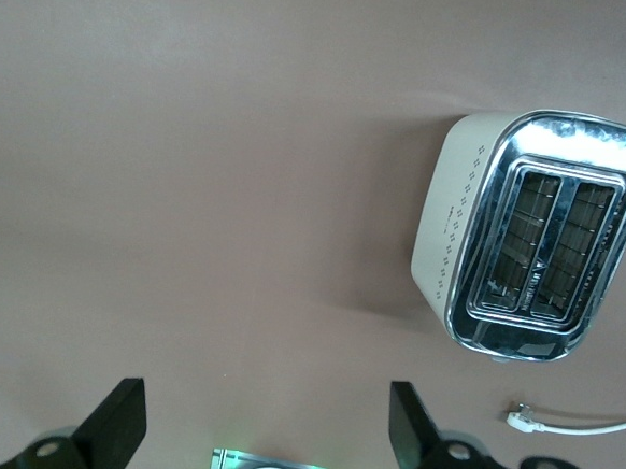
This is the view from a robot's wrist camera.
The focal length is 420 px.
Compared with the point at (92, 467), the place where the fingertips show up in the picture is higher.
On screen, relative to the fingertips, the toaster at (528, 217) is higher.
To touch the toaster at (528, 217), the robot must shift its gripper 0.249 m to the right, 0.050 m up and 0.266 m forward.
